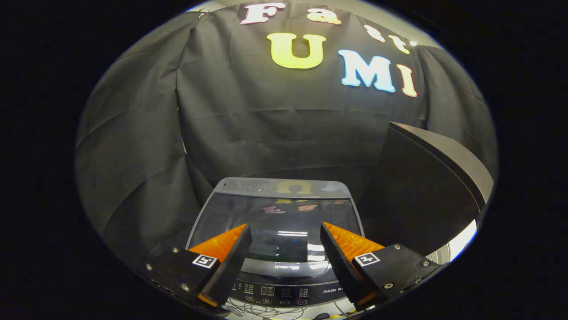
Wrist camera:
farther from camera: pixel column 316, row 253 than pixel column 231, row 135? no
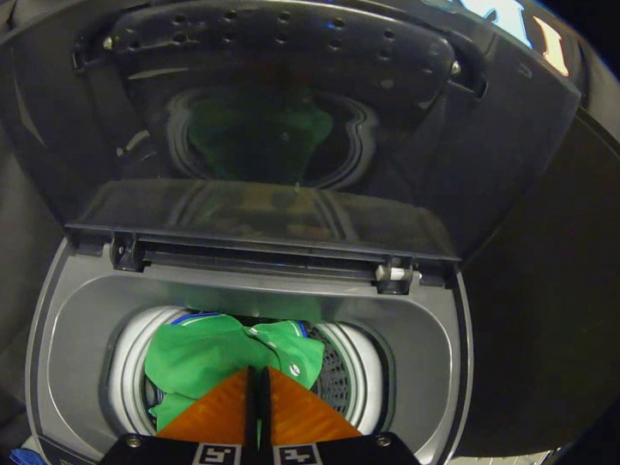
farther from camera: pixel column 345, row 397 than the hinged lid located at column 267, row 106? yes
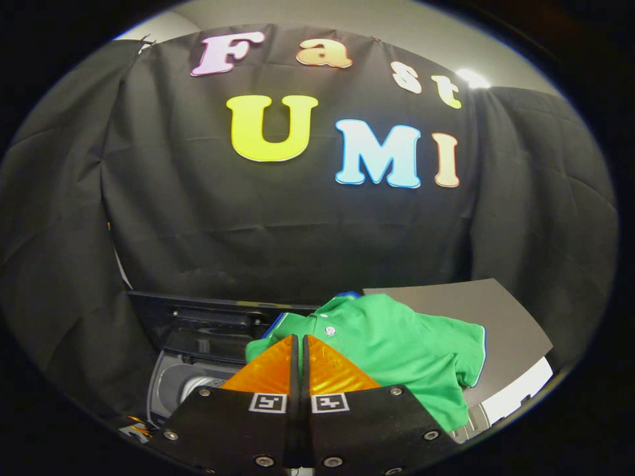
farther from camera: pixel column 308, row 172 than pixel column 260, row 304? yes
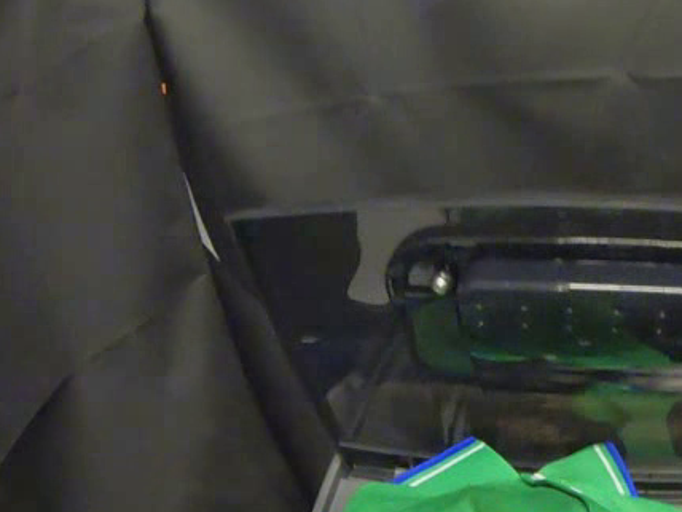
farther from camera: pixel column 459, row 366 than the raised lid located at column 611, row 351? yes
